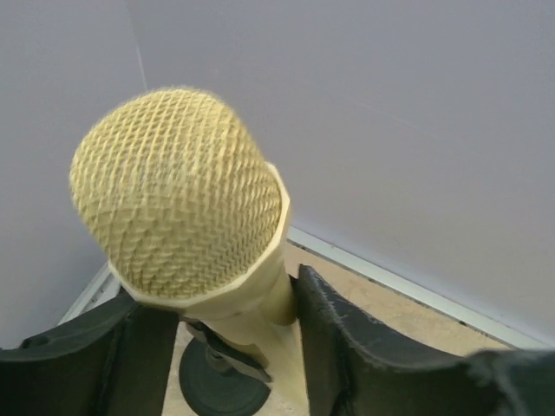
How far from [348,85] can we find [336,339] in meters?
0.291

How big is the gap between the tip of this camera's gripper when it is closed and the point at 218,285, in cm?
5.5

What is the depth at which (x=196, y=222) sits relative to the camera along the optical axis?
0.272 feet

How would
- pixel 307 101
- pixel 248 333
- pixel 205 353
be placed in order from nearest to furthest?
pixel 248 333
pixel 307 101
pixel 205 353

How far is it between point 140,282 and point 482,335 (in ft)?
1.712

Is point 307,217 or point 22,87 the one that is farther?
point 307,217

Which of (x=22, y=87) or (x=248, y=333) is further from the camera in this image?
(x=22, y=87)

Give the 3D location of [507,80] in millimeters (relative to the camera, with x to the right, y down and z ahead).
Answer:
(163, -90, 270)

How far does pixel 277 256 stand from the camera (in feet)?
0.336

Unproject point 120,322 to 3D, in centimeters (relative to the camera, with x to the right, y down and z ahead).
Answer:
(-3.6, 2.6, 8.2)

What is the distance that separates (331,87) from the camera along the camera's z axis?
33.9 cm

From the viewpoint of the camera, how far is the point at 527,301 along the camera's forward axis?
0.451 meters

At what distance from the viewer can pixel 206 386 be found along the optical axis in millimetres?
405

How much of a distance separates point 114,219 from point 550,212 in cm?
38.3

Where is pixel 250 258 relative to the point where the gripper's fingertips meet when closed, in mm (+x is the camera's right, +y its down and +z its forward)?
(8, -13, -52)

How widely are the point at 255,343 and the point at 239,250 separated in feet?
0.179

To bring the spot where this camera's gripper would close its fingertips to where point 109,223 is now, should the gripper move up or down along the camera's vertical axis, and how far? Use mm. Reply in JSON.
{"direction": "up", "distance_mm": 22}

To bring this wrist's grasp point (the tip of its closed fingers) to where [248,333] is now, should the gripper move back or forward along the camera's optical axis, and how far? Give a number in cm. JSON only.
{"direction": "back", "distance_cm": 2.4}

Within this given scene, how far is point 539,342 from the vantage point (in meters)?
0.493

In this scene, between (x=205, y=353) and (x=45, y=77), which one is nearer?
(x=45, y=77)

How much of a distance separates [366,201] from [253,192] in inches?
14.36

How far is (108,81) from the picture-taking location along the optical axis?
38.6 cm

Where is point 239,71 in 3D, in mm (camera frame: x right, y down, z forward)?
(-38, -136, 371)

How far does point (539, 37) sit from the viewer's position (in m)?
0.242

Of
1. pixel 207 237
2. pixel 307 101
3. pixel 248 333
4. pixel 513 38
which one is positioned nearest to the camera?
pixel 207 237

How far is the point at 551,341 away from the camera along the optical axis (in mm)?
489
